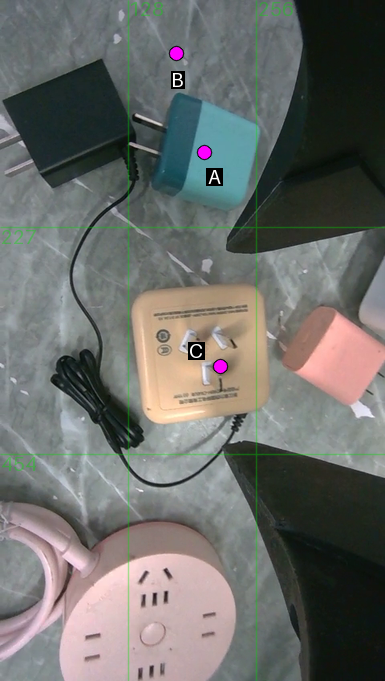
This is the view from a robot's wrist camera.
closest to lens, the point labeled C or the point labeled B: the point labeled C
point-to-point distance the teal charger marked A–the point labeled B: 0.065 meters
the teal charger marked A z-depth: 0.163 meters
